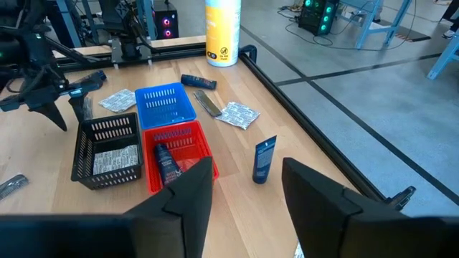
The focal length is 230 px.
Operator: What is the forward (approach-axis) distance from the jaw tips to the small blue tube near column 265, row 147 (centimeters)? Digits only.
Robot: 25.1
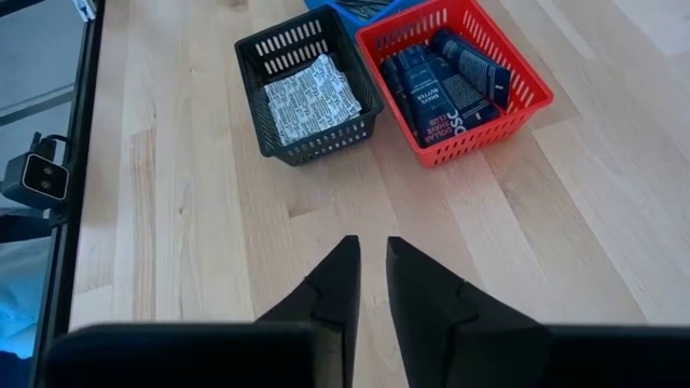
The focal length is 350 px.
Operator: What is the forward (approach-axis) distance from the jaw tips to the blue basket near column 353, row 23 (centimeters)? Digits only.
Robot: 28.6
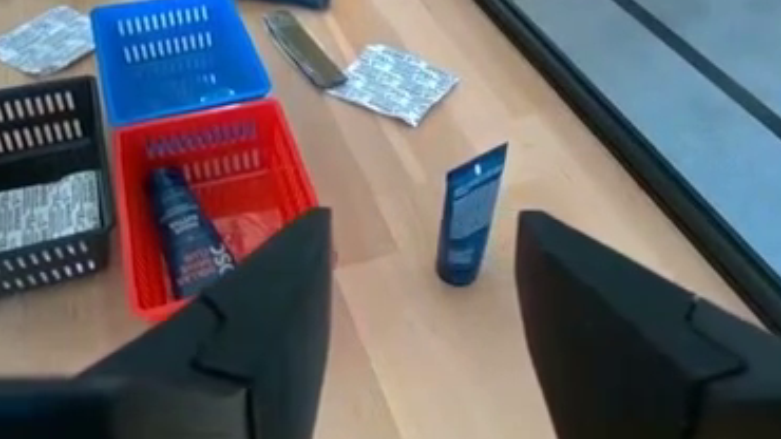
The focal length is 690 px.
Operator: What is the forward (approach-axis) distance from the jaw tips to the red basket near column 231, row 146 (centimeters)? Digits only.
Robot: 35.2
